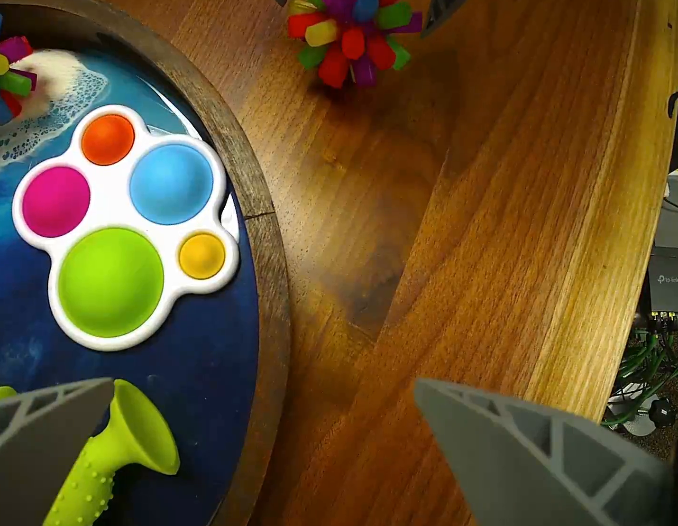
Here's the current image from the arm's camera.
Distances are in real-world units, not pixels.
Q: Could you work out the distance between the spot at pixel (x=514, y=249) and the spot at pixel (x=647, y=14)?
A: I get 0.220 m.
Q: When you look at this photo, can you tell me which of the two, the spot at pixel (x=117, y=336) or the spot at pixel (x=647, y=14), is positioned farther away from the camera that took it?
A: The spot at pixel (x=647, y=14) is farther.
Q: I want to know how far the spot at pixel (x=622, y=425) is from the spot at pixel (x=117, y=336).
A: 1.000 m or so.
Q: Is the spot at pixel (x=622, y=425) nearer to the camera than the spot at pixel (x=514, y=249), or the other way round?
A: Closer: the spot at pixel (x=514, y=249)
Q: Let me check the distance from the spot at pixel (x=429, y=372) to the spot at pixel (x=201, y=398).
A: 0.122 m
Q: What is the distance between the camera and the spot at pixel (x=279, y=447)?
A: Around 0.240 m.
